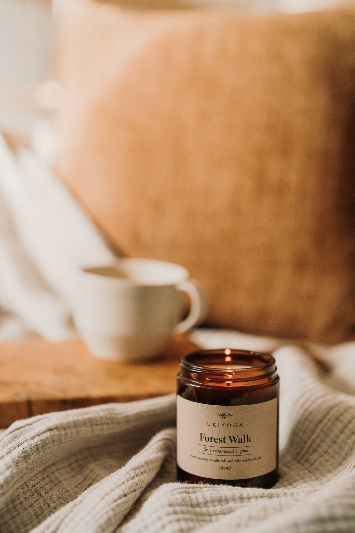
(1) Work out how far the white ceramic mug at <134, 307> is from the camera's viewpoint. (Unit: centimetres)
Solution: 67.7 cm
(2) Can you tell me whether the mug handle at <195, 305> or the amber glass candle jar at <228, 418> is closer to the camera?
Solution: the amber glass candle jar
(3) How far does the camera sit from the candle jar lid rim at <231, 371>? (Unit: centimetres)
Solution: 48.4 cm
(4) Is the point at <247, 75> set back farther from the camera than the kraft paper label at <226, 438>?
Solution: yep
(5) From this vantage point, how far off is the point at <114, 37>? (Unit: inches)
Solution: 36.0 in
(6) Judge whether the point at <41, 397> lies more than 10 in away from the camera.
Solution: yep
